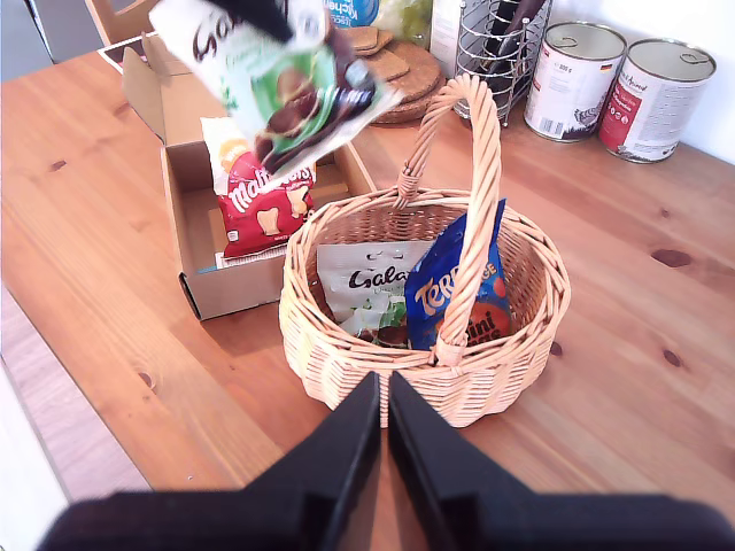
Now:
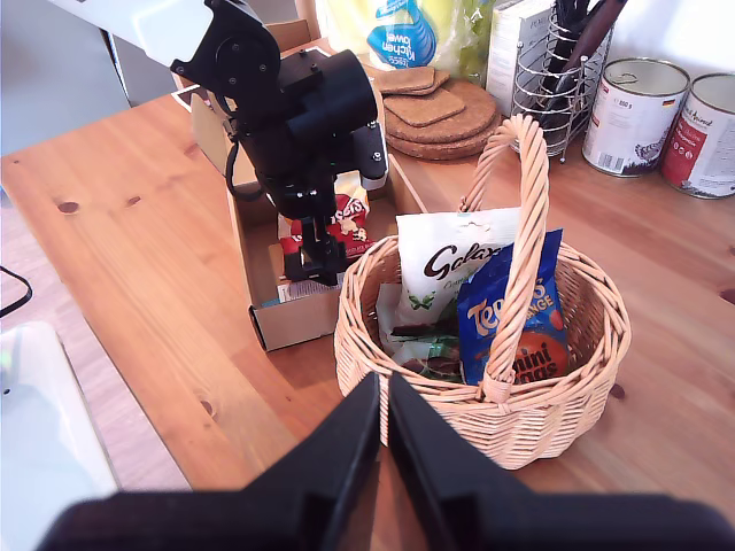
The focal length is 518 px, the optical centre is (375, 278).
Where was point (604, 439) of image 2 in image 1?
[543, 394]
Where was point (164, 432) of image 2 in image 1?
[100, 406]
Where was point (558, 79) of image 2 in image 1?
[501, 42]
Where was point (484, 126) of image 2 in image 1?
[428, 90]
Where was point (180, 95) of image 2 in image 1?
[108, 52]
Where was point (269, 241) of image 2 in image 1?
[207, 206]
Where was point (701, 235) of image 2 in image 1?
[634, 198]
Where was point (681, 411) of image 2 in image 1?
[614, 365]
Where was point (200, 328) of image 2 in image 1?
[136, 299]
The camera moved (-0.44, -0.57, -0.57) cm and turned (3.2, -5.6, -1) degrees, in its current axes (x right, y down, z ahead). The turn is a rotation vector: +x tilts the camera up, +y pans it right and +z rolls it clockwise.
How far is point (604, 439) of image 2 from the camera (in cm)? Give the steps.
In image 1: (543, 394)
Lens distortion: small
Without the rotation = (543, 394) rotated by (-3.2, 5.6, 1) degrees = (602, 433)
Shift in y = 433 - 439 = -6 px, too small to triangulate
Depth ≈ 43.8 cm
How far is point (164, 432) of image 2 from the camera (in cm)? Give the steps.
In image 1: (100, 406)
Lens distortion: small
Without the rotation = (100, 406) rotated by (-3.2, 5.6, 1) degrees = (156, 426)
Shift in x = 156 - 164 = -8 px, too small to triangulate
Depth ≈ 45.8 cm
